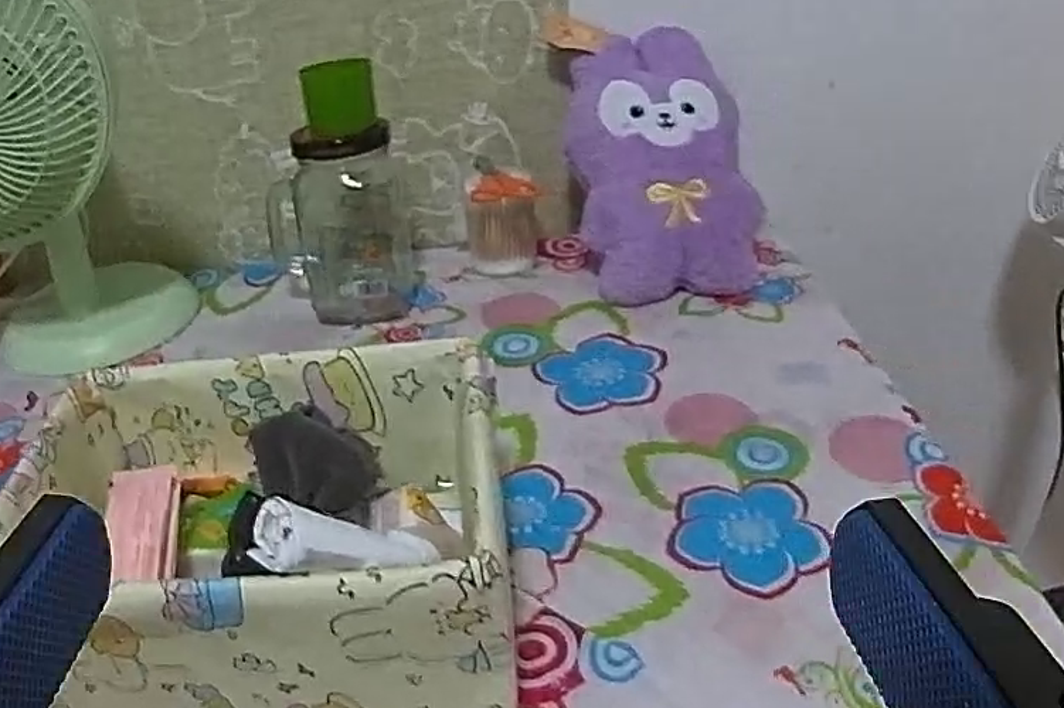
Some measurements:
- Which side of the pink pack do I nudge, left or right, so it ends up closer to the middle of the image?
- left
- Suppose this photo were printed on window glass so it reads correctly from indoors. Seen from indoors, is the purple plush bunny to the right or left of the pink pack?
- right
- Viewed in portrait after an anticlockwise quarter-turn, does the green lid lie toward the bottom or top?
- bottom
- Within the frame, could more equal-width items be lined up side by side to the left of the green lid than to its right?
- no
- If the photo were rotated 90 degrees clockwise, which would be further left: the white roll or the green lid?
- the white roll
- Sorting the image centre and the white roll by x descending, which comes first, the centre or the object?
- the centre
